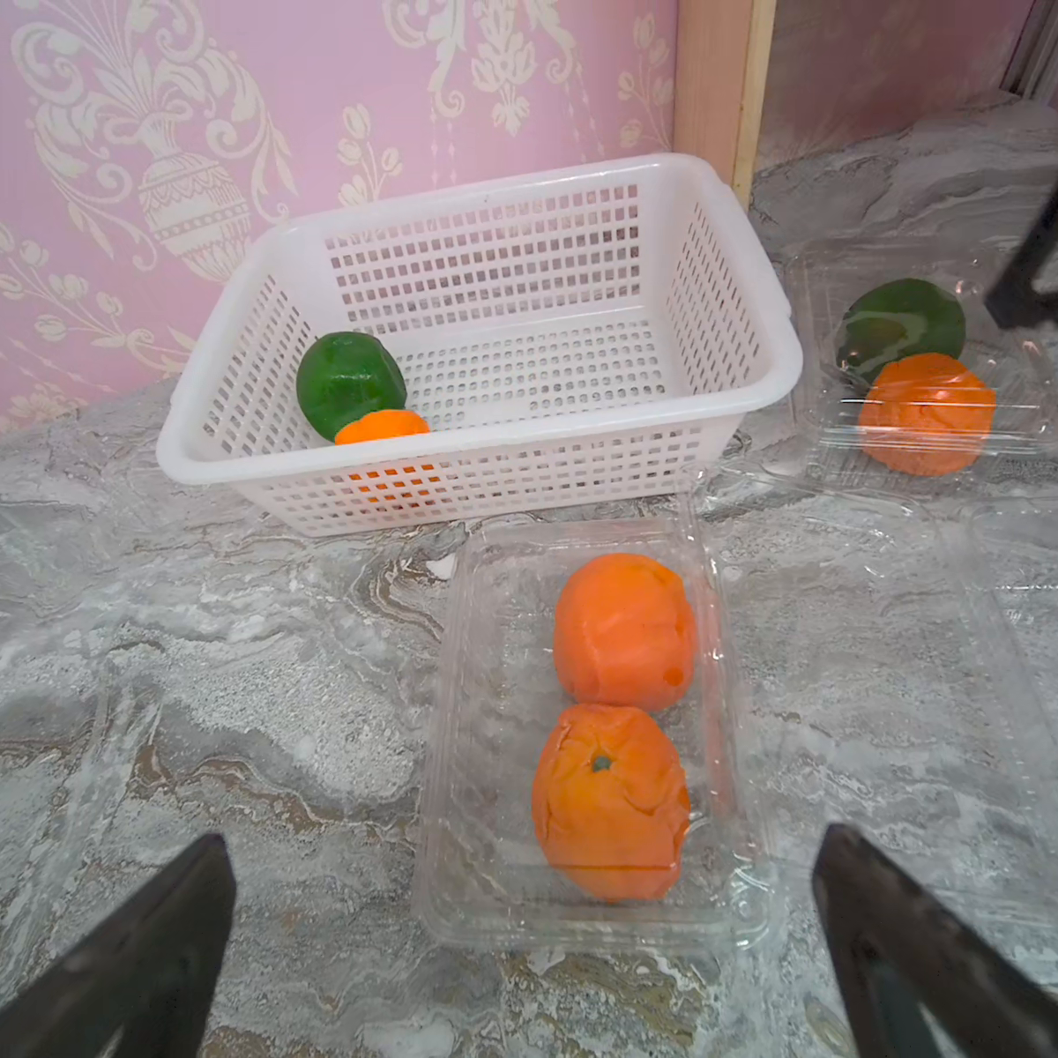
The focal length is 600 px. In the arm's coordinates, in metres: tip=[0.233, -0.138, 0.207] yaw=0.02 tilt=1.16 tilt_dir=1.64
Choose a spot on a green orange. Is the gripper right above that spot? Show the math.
Green orange: at (898, 322)
Spot straight below the gripper: (584, 972)
Error right in the image ~ 0.224 m
Error up in the image ~ 0.310 m
Image right, in the arm's axes = (cos(yaw), sin(yaw)) = (cos(0.02), sin(0.02)) = (1.000, 0.020)
Image up, in the arm's axes = (-sin(yaw), cos(yaw)) = (-0.020, 1.000)
Move = error right * image right + error up * image up = 0.224 * (1.000, 0.020) + 0.310 * (-0.020, 1.000) = (0.218, 0.314) m
Target = tip + move = (0.233, -0.138) + (0.218, 0.314) = (0.451, 0.176) m
Length of the move = sqrt(0.218**2 + 0.314**2) = 0.382 m
Lined up (within 0.02 m)? 0.382 >= 0.02, so no
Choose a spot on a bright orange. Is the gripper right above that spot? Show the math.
Bright orange: at (928, 411)
Spot straight below the gripper: (584, 972)
Error right in the image ~ 0.211 m
Error up in the image ~ 0.233 m
Image right, in the arm's axes = (cos(yaw), sin(yaw)) = (cos(0.02), sin(0.02)) = (1.000, 0.020)
Image up, in the arm's axes = (-sin(yaw), cos(yaw)) = (-0.020, 1.000)
Move = error right * image right + error up * image up = 0.211 * (1.000, 0.020) + 0.233 * (-0.020, 1.000) = (0.206, 0.237) m
Target = tip + move = (0.233, -0.138) + (0.206, 0.237) = (0.439, 0.099) m
Length of the move = sqrt(0.206**2 + 0.237**2) = 0.314 m
Lined up (within 0.02 m)? 0.314 >= 0.02, so no
